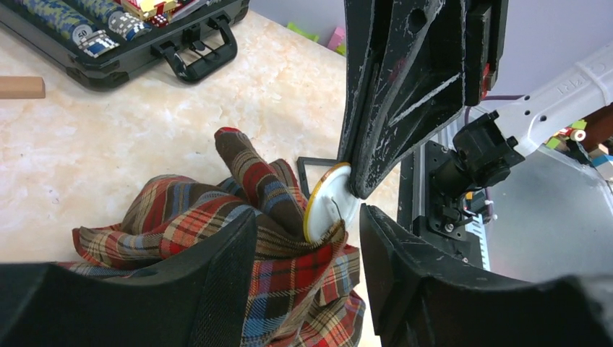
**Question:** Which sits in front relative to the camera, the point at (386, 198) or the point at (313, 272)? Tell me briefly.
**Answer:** The point at (313, 272) is closest.

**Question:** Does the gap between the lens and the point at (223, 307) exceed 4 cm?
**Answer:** yes

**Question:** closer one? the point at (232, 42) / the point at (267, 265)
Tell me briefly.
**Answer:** That's the point at (267, 265).

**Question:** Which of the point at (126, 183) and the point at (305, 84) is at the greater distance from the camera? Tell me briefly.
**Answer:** The point at (305, 84), I'd say.

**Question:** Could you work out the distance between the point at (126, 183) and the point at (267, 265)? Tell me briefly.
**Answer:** They're about 29 cm apart.

